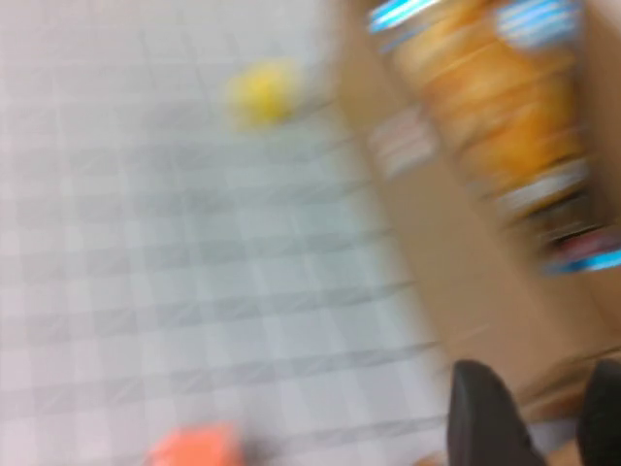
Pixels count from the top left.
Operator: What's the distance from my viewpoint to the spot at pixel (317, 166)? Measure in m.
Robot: 0.447 m.
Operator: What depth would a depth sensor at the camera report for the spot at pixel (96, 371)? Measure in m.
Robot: 0.341 m.
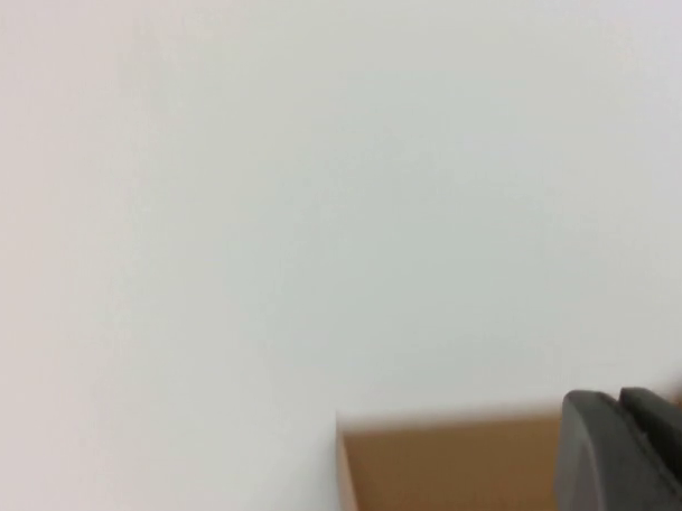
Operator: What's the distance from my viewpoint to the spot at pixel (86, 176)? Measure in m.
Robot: 0.551 m.
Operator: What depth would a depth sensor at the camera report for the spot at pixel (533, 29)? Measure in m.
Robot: 0.575 m.
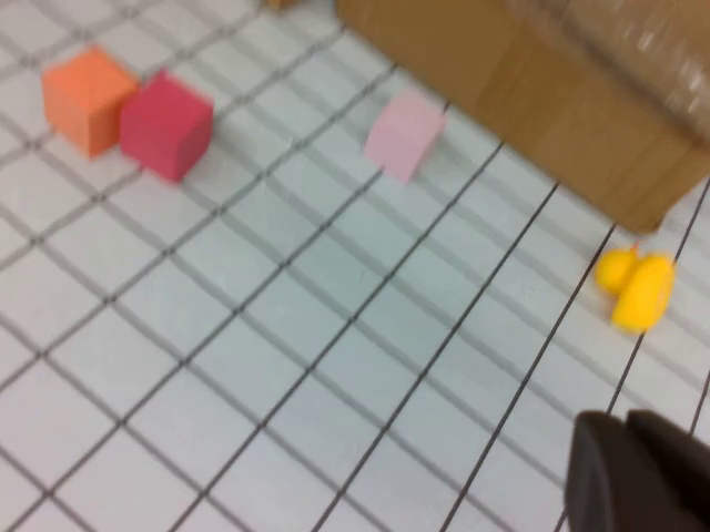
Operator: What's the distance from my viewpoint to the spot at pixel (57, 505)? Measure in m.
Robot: 0.263 m.
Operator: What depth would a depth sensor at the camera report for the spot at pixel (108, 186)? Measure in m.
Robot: 0.348 m.
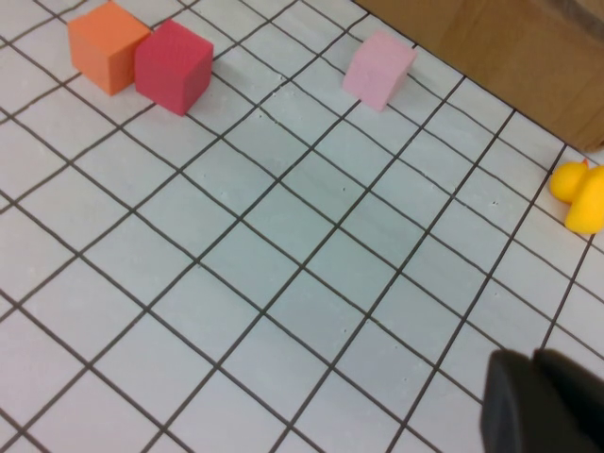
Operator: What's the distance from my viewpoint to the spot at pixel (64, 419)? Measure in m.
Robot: 0.256 m.
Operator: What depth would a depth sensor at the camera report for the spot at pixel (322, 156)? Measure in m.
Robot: 0.373 m.
